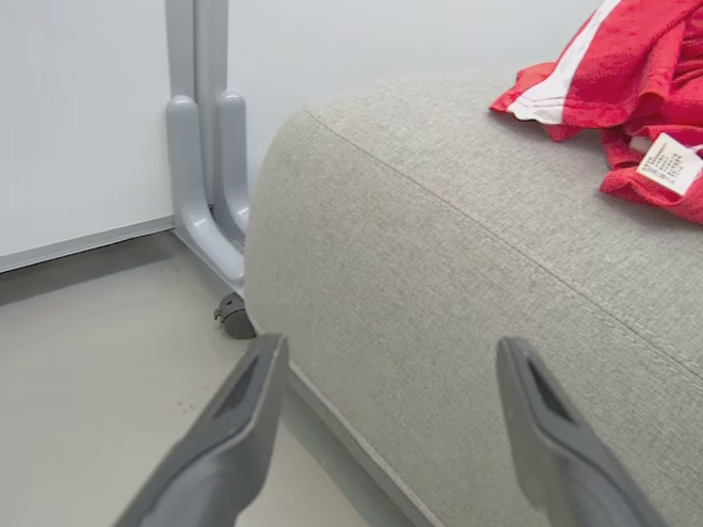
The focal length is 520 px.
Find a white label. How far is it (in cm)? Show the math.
Position in the image: (670, 166)
Endpoints: (647, 150), (694, 179)
Size in pixels = sqrt((694 - 647)^2 + (179 - 150)^2) = 55 px
Physical size ≈ 3.2 cm
Depth = focal length * physical size / size in pixels = 520 * 3.2 / 55 = 30.3 cm
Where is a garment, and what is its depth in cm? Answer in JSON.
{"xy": [689, 62], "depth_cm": 32.4}
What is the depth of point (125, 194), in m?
0.637
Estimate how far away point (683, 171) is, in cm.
29.7
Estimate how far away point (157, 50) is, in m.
0.568
